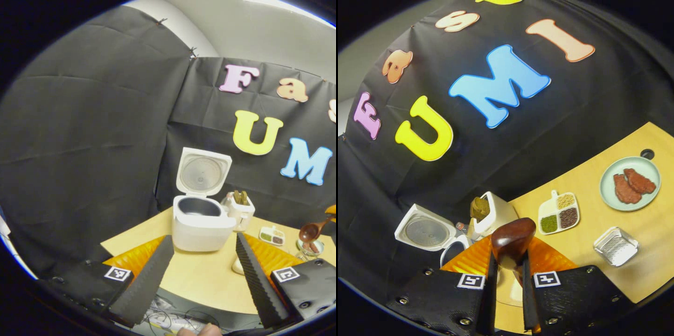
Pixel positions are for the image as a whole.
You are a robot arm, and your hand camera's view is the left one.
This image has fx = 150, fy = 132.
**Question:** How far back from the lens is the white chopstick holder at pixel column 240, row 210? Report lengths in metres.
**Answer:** approx. 0.700 m

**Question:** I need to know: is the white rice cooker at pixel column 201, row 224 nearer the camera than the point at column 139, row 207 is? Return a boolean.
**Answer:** true

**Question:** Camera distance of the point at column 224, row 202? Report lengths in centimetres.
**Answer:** approx. 76.0 cm

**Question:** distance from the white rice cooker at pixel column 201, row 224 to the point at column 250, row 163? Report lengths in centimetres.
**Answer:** approx. 71.5 cm

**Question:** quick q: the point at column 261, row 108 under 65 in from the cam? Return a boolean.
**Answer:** true

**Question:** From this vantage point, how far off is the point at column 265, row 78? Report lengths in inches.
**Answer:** approx. 31.2 in

